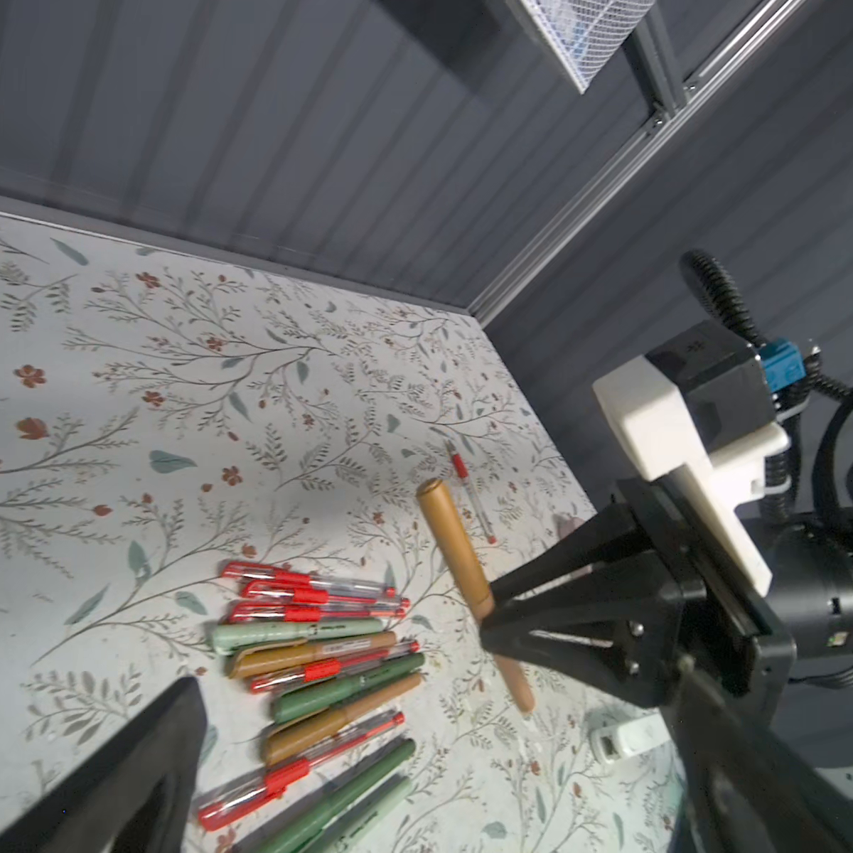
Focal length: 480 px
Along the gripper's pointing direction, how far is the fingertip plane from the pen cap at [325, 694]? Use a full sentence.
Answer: The fingertips would draw level with the pen cap at [325, 694] after a forward move of 14.9 centimetres.
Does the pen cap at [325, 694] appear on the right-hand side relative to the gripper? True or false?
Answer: False
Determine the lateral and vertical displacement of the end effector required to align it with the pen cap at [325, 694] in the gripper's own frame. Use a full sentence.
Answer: The in-plane displacement from the gripper axis to the pen cap at [325, 694] amounts to 7.5 centimetres to the left and 20.9 centimetres down.
